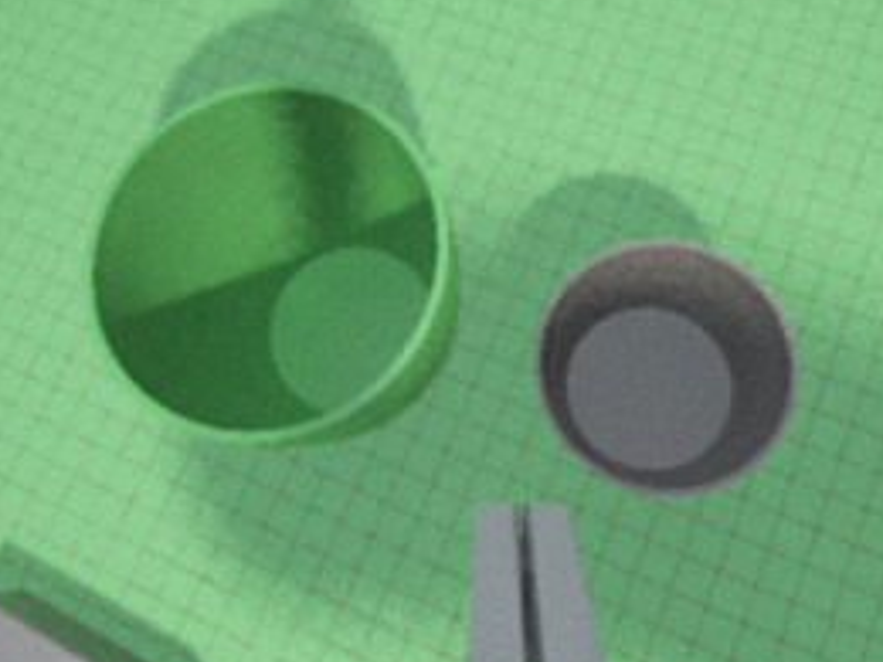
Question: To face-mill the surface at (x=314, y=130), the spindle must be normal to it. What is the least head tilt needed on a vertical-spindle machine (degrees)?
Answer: 87

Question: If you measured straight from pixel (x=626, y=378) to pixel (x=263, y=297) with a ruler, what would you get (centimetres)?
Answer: 9.8

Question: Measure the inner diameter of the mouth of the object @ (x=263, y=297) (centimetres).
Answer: 6.8

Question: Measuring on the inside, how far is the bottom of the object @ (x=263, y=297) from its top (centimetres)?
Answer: 7.3

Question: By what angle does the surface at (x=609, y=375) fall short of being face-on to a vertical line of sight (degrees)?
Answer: 0

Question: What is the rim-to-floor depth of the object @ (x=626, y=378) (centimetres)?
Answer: 3.6

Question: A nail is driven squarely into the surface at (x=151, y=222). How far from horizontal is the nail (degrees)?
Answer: 3

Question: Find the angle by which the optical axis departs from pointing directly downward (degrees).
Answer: 14

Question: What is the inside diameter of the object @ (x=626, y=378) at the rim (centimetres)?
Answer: 5.2

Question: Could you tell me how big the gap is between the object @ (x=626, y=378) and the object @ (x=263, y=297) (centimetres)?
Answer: 1.8

